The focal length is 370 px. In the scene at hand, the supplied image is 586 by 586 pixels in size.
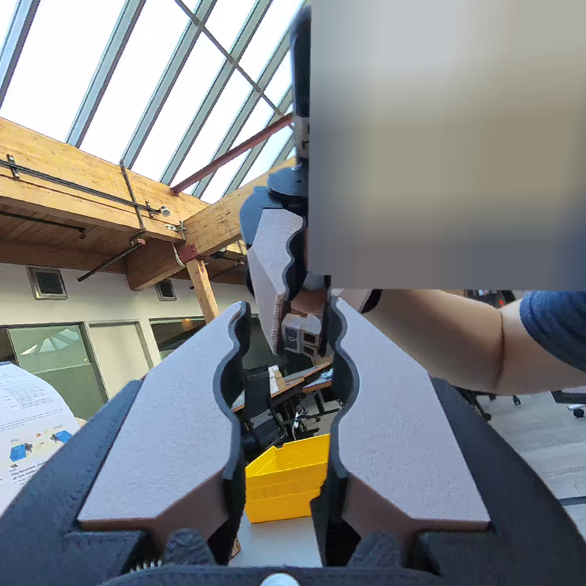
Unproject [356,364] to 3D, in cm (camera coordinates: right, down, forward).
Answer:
(1.6, 2.0, 9.7)

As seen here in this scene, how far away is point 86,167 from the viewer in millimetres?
4440

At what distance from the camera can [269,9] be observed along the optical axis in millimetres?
5509

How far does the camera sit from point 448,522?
5.8cm

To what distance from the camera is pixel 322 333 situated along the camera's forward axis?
149 mm

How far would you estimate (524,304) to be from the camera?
38.5 cm

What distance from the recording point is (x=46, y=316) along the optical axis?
15.145 feet

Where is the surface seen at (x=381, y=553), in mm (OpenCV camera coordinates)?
(14, 41, 53)

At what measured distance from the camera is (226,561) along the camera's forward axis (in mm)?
589

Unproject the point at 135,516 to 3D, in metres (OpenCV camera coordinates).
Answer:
(-0.027, 0.039, 0.059)

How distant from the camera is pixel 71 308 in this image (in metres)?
4.982

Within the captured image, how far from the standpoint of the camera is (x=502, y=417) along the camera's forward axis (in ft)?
9.670
